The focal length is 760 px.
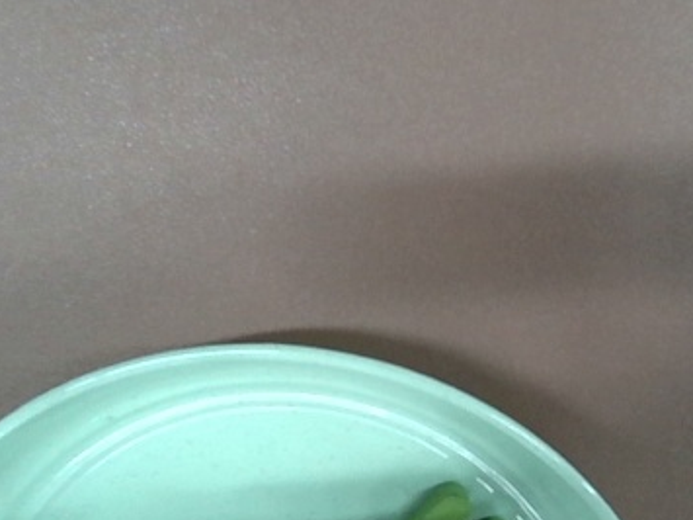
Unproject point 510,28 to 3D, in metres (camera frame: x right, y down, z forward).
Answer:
(0.039, -0.054, 0.177)

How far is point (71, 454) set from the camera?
0.631ft

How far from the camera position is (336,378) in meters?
0.173

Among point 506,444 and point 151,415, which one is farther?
point 151,415

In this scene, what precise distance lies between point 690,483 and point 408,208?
10.3 centimetres

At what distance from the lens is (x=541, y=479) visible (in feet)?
0.558

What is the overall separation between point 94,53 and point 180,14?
0.022 metres

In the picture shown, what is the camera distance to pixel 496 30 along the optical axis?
0.583ft

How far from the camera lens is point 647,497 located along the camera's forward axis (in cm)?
18.8

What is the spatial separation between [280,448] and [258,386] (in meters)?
0.018

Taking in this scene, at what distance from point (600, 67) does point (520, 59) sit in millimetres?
19

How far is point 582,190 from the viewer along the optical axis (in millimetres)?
180

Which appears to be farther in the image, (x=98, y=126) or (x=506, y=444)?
(x=98, y=126)

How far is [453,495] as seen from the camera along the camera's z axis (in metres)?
0.181

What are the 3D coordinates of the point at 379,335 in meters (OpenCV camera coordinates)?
(0.009, 0.019, 0.189)

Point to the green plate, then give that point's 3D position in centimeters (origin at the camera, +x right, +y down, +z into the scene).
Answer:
(250, 460), at (-2.4, 5.1, 19.2)

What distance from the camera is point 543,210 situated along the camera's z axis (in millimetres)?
182

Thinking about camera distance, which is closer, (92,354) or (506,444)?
(506,444)
